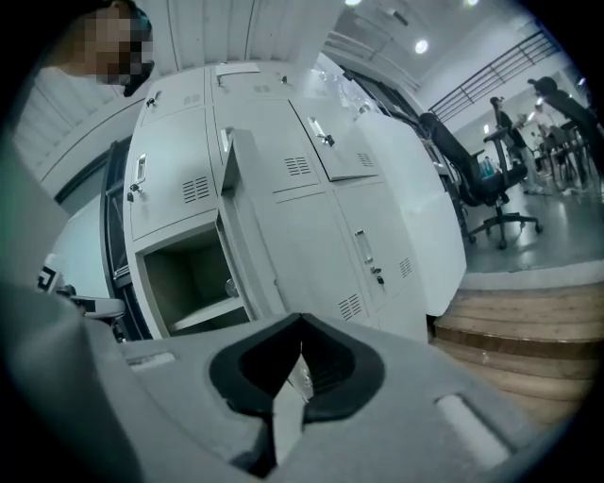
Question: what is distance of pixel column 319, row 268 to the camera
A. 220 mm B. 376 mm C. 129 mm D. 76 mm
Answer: B

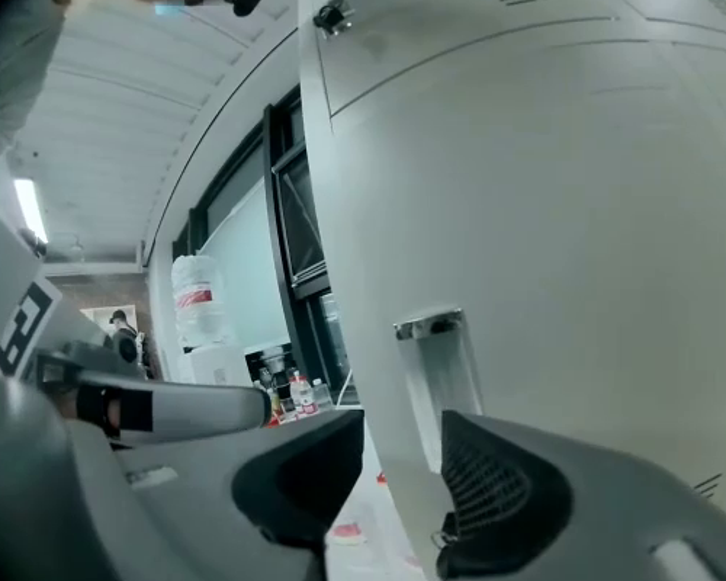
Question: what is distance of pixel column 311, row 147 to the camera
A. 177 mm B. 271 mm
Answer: A

